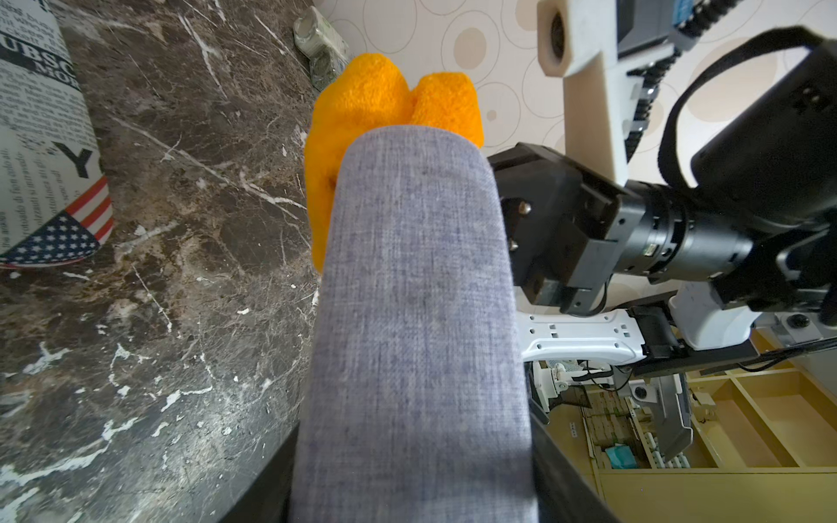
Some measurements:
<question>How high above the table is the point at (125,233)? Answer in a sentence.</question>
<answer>It's 0.0 cm up.</answer>
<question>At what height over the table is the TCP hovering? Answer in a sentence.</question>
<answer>I'd estimate 18.4 cm.</answer>
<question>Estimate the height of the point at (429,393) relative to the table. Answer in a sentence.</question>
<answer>Its height is 20.3 cm.</answer>
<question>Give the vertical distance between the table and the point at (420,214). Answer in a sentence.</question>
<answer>Its height is 20.6 cm.</answer>
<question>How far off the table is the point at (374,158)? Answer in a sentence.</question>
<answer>It's 19.6 cm up.</answer>
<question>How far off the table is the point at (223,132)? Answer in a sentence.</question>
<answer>Its height is 0.0 cm.</answer>
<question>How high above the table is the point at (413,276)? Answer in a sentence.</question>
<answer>It's 20.3 cm up.</answer>
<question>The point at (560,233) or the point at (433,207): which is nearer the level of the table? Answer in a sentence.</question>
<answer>The point at (433,207) is lower.</answer>
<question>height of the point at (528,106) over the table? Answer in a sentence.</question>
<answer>It's 26.7 cm up.</answer>
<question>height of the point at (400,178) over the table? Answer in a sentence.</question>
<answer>It's 20.2 cm up.</answer>
